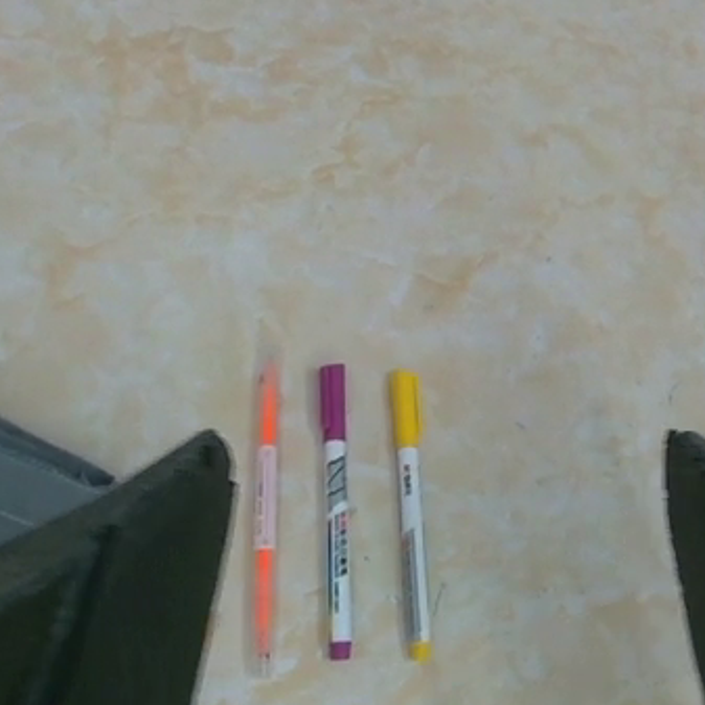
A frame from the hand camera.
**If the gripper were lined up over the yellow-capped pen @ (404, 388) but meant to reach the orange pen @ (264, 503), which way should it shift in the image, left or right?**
Left.

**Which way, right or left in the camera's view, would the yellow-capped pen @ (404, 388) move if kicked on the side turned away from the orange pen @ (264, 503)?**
Left.

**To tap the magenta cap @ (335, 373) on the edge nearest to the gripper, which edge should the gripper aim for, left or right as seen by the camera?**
Right.

